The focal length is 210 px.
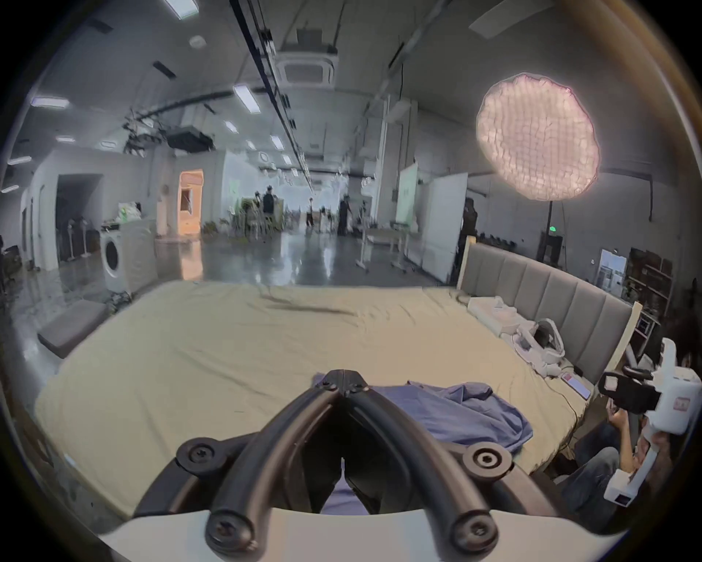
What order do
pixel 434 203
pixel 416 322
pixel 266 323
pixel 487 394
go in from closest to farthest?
pixel 487 394 → pixel 266 323 → pixel 416 322 → pixel 434 203

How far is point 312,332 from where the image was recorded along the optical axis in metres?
0.710

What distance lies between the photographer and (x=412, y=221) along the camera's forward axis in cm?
390.9

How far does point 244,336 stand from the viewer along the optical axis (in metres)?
0.622

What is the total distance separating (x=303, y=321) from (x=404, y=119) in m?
7.143

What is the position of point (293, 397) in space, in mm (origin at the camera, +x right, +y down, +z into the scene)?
(-134, 270, 424)

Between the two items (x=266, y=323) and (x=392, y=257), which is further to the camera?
(x=392, y=257)

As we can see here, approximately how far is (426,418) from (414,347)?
308mm

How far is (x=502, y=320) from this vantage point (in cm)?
78.7

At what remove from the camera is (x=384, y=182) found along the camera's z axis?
18.992ft

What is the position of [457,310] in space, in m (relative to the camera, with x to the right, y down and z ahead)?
(0.577, 0.152, 1.027)

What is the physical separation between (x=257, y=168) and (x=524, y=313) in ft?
26.323

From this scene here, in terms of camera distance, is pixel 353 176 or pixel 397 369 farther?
pixel 353 176

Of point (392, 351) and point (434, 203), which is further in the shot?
point (434, 203)

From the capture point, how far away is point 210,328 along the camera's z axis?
619 mm

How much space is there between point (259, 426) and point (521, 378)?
788 millimetres

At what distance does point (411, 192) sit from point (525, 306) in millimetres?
3722

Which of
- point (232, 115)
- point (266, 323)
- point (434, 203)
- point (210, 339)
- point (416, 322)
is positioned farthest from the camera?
point (232, 115)

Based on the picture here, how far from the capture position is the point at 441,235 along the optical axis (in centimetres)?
322.2

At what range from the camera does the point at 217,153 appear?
5.063 metres

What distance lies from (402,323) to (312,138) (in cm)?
777.2

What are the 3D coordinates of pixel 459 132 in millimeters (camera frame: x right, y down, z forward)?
(4003, -5522, 5657)

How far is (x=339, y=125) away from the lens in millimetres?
6103
